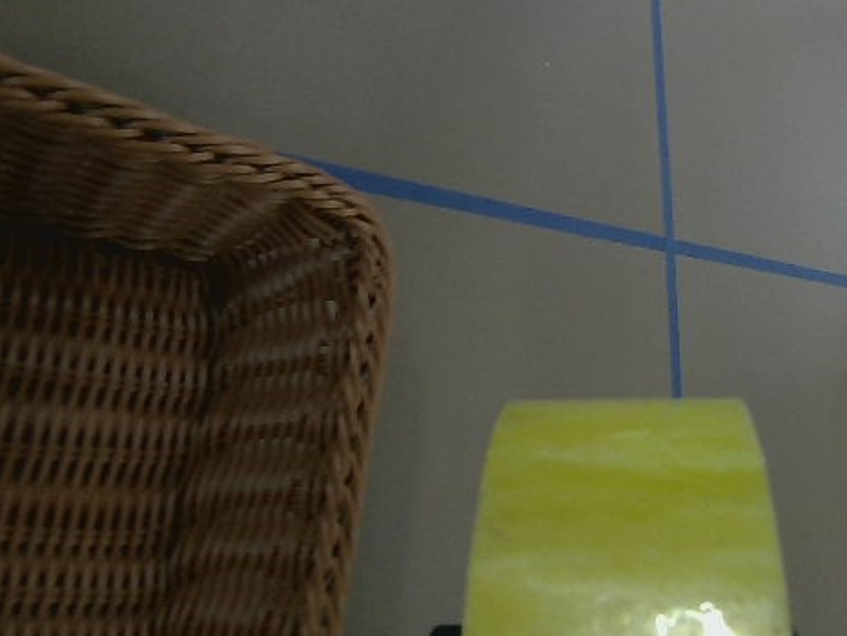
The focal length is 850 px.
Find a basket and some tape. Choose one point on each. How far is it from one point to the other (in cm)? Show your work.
Basket: pixel (181, 287), depth ≈ 31.6 cm
Tape: pixel (627, 529), depth ≈ 12.2 cm
Offset in the image plane ≈ 15.0 cm
Depth offset = 31.6 - 12.2 = 19.4 cm
Total distance = sqrt(offset in the image plane^2 + depth offset^2) = sqrt(15.0^2 + 19.4^2) = 24.5 cm
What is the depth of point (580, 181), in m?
0.51
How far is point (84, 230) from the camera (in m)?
0.29
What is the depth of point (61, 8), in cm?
31.5
